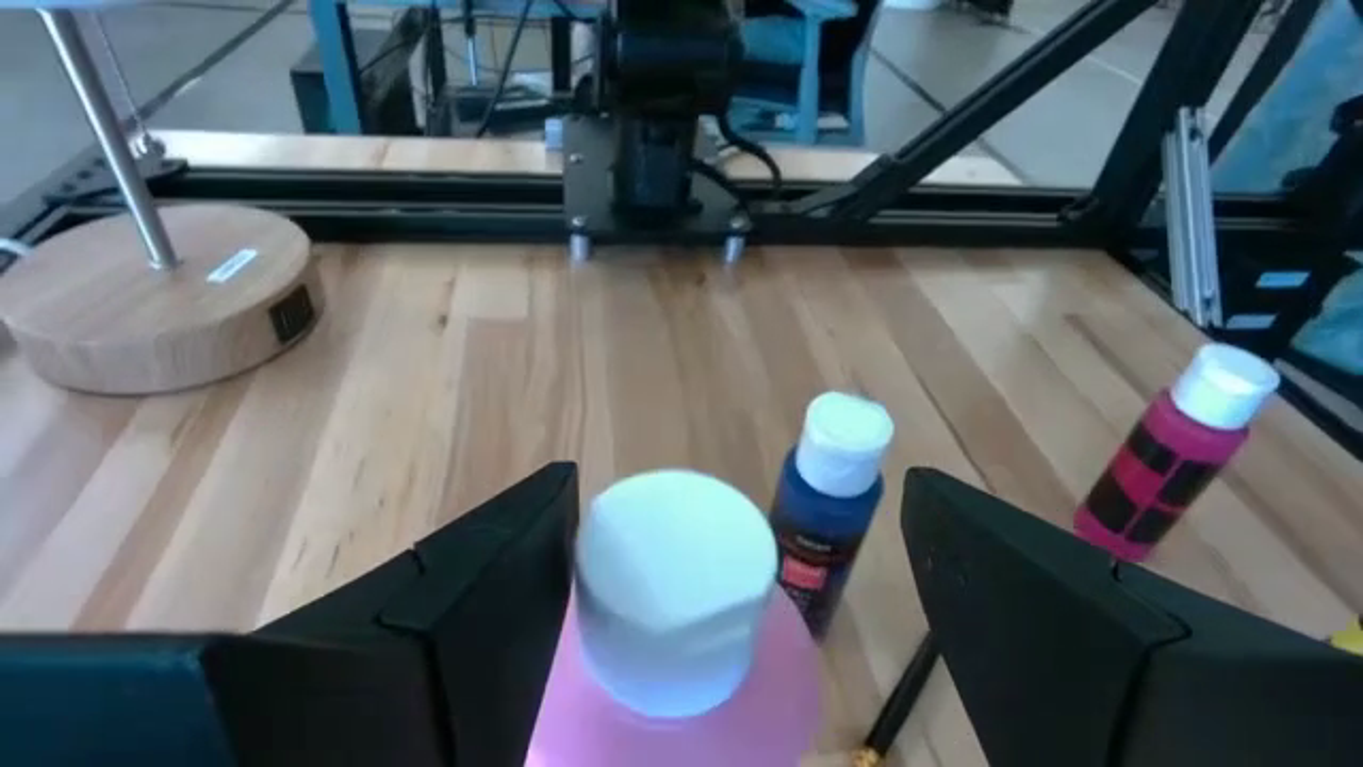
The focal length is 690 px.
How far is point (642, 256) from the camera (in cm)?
47.1
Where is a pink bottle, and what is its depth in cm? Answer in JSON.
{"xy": [1189, 433], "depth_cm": 26.0}
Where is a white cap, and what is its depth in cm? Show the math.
Position in the image: (674, 540)
Opposite edges: (676, 471), (676, 716)
Size in the image = 716 − 471 = 245 px
Real size ≈ 3.6 cm
Distance = focal length × real size / size in the image = 690 × 3.6 / 245 = 10.1 cm
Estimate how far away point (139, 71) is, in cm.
291.9
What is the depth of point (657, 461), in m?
0.33
